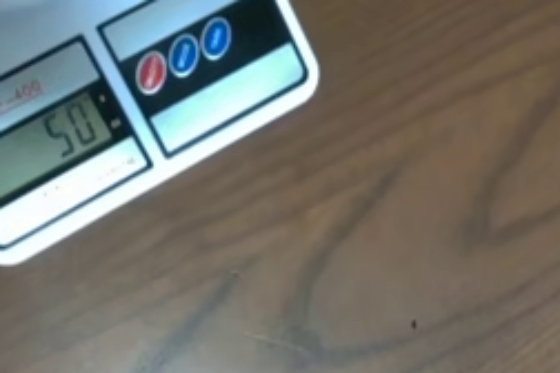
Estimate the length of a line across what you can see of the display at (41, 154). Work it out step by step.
Physical size ≈ 2.0 cm
Opposite edges: (25, 123), (51, 172)
Size in the image = √((51 − 25)² + (172 − 123)²) = 55 px
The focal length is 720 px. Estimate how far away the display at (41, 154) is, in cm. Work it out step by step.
Depth = focal length × physical size ÷ size in the image = 720 × 2.0 ÷ 55 = 26.2 cm
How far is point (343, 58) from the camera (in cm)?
31.0
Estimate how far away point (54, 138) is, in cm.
26.9
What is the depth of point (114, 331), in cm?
29.3
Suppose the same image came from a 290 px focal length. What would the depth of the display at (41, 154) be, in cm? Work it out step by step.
Depth = focal length × physical size ÷ size in the image = 290 × 2.0 ÷ 55 = 10.5 cm
